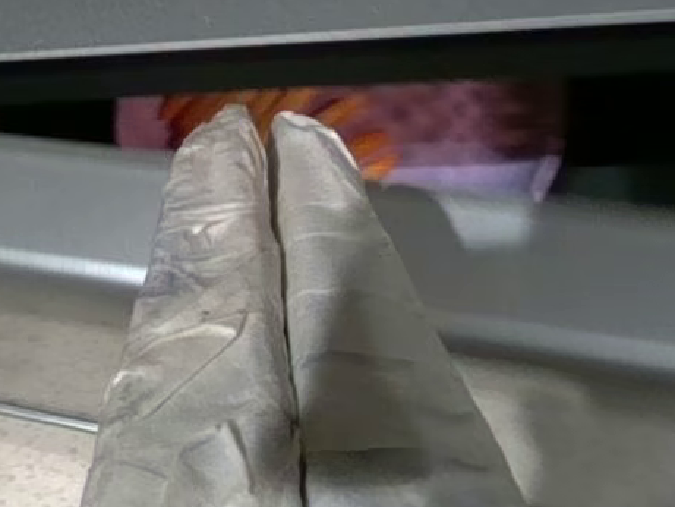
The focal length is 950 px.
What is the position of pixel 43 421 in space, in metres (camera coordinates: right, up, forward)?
(-0.145, -0.083, 0.457)

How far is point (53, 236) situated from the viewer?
17.7cm

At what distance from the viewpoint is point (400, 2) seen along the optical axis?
8.33 inches

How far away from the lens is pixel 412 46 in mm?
210

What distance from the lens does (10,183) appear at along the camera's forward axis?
7.18 inches

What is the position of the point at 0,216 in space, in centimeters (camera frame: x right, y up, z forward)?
(-6.6, 0.7, 17.9)

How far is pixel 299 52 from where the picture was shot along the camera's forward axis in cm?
20.9

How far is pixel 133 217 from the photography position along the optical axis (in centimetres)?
17.7

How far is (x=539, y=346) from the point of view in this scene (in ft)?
0.555

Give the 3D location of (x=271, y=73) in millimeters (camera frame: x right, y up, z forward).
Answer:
(-15, 40, 212)

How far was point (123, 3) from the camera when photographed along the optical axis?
0.214 meters

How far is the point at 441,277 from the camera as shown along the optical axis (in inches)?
6.76
